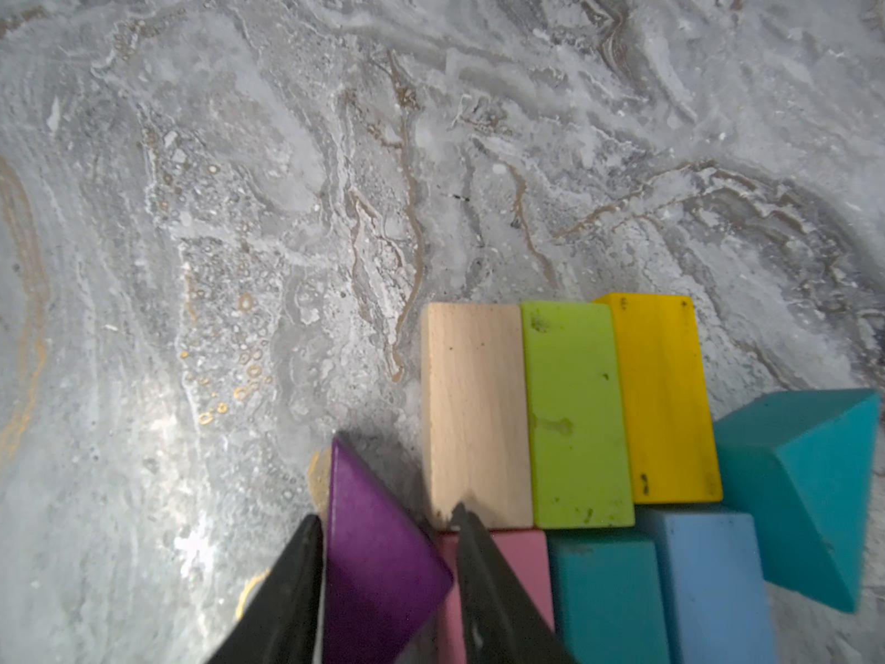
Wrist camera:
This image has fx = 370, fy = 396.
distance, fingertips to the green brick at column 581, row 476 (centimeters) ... 5.5
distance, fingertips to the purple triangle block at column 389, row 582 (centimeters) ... 1.2
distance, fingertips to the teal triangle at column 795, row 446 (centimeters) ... 10.5
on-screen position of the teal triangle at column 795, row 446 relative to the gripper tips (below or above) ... above
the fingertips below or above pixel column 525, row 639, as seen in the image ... above
